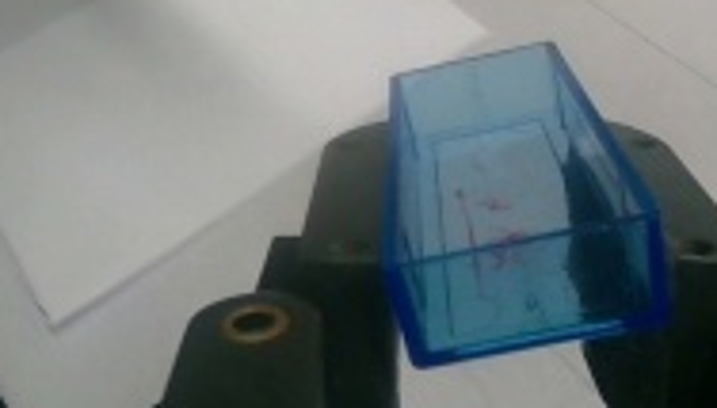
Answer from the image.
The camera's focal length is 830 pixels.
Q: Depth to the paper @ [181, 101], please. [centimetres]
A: About 25.6cm from the camera.
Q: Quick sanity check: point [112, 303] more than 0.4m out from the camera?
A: no
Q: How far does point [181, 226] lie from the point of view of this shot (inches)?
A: The camera is 9.1in from point [181, 226].
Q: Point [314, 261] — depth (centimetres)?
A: 7.9cm, roughly.
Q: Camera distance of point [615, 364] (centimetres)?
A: Depth: 8.7cm.
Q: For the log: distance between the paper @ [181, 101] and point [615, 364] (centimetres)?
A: I get 19.4cm.
